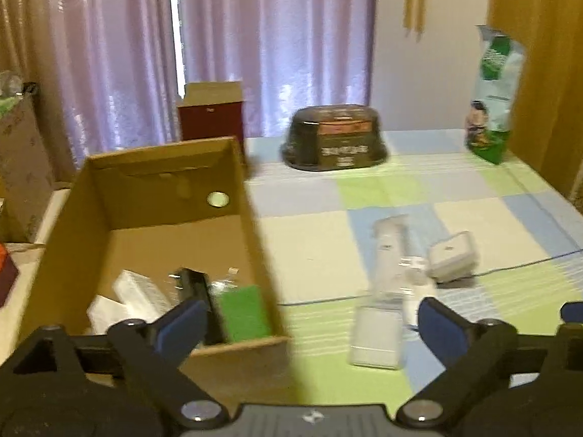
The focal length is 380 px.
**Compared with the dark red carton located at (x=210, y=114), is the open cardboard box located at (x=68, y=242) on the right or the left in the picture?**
left

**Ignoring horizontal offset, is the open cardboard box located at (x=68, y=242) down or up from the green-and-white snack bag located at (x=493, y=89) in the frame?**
down

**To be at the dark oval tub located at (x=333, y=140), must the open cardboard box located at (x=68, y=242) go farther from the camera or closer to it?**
farther

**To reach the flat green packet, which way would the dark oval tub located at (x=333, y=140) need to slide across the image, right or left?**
left

